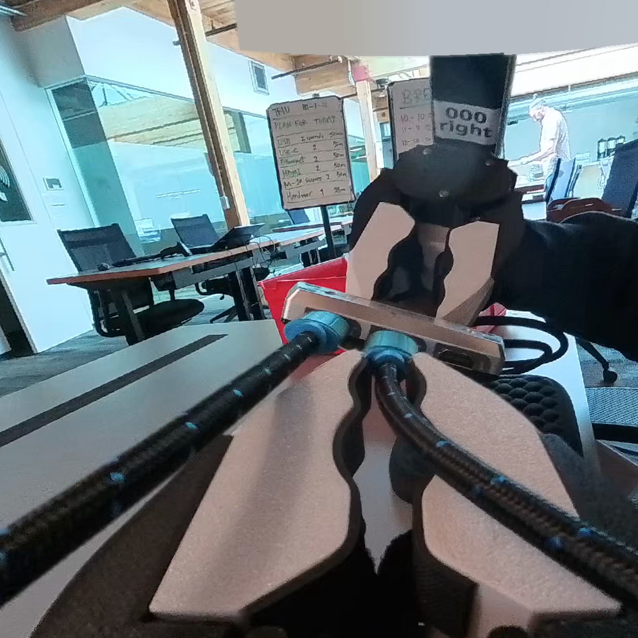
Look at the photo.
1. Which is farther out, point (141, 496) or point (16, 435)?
point (16, 435)
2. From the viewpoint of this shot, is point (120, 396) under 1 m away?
yes
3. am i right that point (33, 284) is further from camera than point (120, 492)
yes
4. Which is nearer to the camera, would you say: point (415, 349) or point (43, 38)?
point (415, 349)
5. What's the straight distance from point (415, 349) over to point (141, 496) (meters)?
0.115 m
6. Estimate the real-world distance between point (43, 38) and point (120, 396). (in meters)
6.106 m
